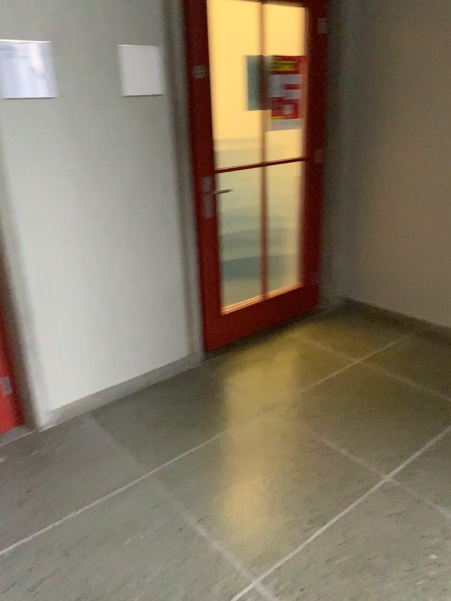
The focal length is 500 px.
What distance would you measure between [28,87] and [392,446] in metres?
2.17

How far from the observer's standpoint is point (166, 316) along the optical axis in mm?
2801

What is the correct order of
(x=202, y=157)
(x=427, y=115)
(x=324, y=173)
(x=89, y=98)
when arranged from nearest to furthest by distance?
(x=89, y=98), (x=202, y=157), (x=427, y=115), (x=324, y=173)

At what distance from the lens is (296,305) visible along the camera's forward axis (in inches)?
141

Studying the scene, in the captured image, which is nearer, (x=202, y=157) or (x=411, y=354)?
(x=202, y=157)

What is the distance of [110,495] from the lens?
198 cm

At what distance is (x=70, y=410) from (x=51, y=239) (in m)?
0.87

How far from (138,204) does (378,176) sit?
5.64 feet

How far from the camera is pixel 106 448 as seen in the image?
226cm

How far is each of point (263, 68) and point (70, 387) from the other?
207 centimetres

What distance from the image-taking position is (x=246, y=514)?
187cm

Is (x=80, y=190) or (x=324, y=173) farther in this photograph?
(x=324, y=173)

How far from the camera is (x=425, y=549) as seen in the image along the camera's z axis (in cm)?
169

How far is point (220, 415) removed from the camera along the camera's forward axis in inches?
98.0

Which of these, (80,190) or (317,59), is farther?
(317,59)

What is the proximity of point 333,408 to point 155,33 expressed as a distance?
6.58ft

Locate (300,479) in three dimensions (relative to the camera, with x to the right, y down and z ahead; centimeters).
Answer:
(31, 75, 203)

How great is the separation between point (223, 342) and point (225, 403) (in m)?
0.65

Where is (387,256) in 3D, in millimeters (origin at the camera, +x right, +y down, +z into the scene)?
(1120, -261, 3434)

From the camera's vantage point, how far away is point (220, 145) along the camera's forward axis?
283 centimetres

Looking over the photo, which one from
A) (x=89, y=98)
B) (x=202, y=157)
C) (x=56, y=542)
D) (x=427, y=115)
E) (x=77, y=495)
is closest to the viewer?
(x=56, y=542)

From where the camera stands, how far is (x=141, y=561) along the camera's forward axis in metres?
1.69

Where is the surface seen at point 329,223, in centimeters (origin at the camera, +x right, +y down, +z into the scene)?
(74, -50, 356)
